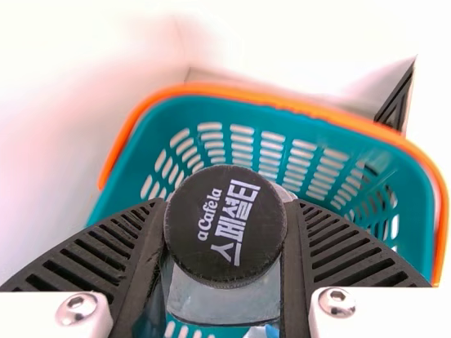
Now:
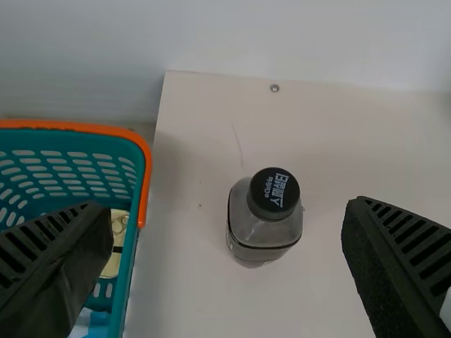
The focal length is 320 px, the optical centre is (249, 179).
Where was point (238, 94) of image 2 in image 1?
out of view
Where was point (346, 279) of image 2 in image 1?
out of view
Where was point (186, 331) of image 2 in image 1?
out of view
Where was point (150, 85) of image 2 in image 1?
[384, 65]
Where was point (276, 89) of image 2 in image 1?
out of view
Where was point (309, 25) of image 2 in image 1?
out of view
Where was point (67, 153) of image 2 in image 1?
[293, 142]
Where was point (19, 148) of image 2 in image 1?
[242, 124]
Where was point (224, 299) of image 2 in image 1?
out of view
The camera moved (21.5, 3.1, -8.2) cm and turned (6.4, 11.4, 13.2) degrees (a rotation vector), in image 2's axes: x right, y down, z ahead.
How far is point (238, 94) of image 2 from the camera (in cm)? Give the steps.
In image 1: out of view, so can't triangulate
Estimated depth ≈ 48.7 cm
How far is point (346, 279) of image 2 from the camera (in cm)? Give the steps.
In image 1: out of view, so can't triangulate
Estimated depth ≈ 38.3 cm
